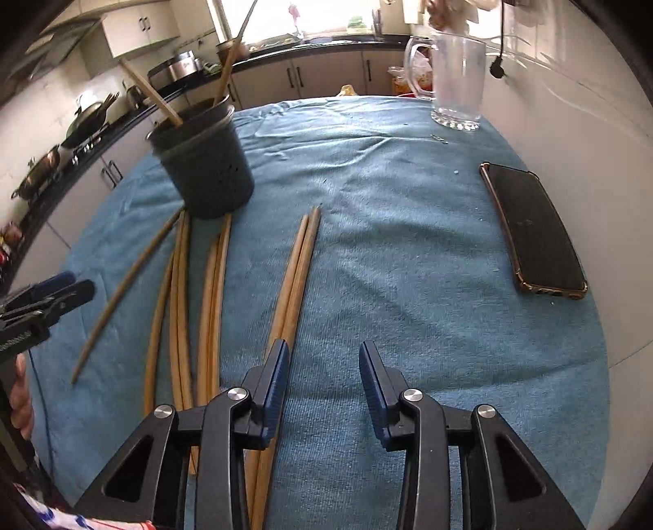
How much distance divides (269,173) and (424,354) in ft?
0.757

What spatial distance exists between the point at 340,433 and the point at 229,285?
12.6 cm

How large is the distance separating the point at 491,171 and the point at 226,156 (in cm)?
26.1

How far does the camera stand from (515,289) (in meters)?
0.139

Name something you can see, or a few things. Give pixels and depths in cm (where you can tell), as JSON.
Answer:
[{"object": "loose chopsticks", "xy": [180, 294], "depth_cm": 17.1}, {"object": "blue-towelled desk", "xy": [408, 253], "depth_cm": 16.9}, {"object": "glass mug", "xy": [457, 78]}, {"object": "dark holder", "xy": [202, 163], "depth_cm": 17.5}, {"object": "phone", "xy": [531, 232], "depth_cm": 15.3}]

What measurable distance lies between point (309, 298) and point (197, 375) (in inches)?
3.48

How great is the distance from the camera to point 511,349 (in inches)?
4.66

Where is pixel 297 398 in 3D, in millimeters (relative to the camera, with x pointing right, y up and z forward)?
(-14, -64, 127)

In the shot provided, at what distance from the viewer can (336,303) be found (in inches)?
6.15

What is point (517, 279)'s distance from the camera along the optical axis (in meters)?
0.137

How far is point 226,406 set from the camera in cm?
7.1

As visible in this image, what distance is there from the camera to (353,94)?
61.9 cm

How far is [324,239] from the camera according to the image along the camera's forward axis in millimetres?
186

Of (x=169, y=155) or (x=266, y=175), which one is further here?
(x=266, y=175)

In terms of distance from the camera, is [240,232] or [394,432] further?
[240,232]

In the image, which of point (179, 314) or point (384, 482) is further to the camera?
point (179, 314)

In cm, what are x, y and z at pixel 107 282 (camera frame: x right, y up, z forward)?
(-24.0, -0.1, 20.5)

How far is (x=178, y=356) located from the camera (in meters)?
0.143
